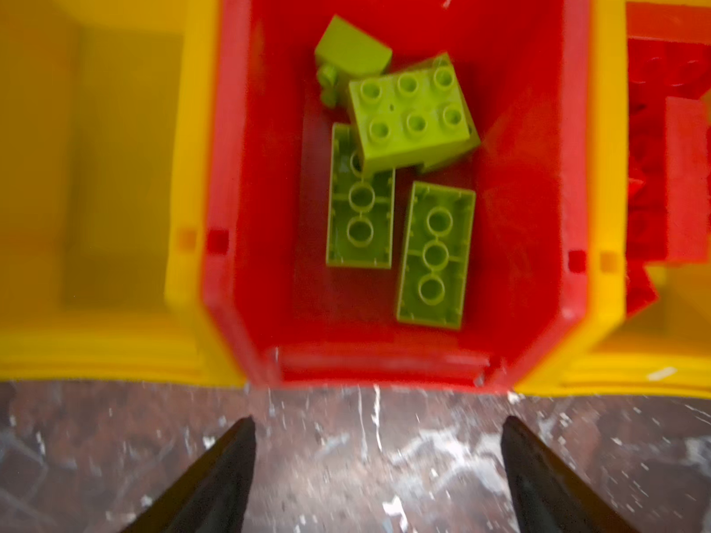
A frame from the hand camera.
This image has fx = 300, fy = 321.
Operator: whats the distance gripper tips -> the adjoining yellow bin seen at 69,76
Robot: 22.5 cm
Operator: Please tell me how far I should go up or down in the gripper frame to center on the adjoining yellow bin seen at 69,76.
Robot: up by 10.0 cm
